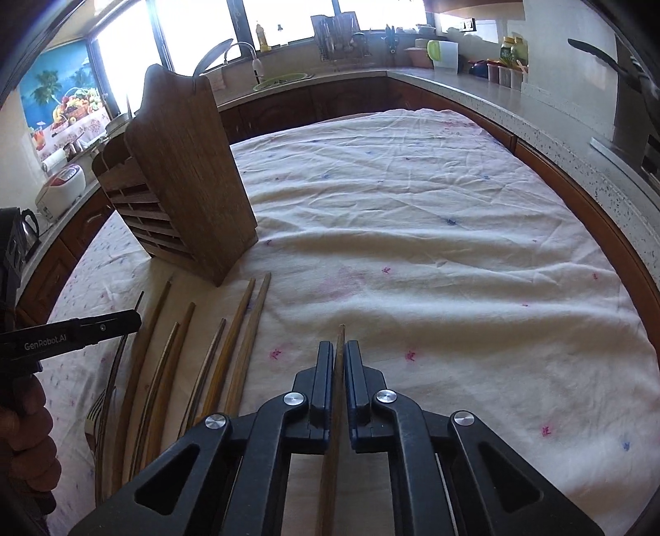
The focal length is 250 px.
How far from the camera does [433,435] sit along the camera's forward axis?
0.197 ft

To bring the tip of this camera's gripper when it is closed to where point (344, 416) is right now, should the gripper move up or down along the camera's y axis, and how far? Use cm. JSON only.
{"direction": "down", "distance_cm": 2.7}

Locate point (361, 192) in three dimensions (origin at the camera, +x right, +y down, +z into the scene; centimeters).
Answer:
(2.5, -8.5, 22.7)

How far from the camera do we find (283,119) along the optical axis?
1013 mm

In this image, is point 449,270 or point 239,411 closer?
point 239,411

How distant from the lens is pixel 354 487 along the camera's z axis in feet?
0.286

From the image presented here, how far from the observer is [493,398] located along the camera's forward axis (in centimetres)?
9.9

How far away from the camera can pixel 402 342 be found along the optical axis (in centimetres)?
13.0

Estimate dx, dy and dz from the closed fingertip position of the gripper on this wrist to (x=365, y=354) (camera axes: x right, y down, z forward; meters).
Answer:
(0.015, 0.001, 0.001)

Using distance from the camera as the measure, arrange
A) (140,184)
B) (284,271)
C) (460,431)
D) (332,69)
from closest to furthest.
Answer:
(460,431)
(140,184)
(284,271)
(332,69)

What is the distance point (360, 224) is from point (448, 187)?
10.1 cm

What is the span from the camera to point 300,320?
15.1cm

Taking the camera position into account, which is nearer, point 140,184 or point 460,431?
point 460,431

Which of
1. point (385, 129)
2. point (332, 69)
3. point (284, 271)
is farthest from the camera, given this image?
point (332, 69)

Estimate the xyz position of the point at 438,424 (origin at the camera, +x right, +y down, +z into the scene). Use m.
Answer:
(0.031, 0.043, 0.064)

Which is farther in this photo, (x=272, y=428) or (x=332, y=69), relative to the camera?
(x=332, y=69)

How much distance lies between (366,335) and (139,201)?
0.180 metres

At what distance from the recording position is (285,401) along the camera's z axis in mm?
74

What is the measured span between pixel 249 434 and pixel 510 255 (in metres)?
0.187

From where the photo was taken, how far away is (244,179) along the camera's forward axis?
29.8 cm

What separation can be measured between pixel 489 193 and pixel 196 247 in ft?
0.839

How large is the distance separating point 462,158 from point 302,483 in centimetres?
33.7

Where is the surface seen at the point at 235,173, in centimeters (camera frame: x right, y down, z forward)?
(-7.4, -8.1, 16.6)

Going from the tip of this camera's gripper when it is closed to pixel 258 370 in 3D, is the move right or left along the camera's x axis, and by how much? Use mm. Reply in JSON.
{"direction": "left", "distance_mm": 45}

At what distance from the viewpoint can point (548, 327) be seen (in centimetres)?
11.1

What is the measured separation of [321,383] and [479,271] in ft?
0.409

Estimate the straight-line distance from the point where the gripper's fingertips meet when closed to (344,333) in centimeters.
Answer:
1.4
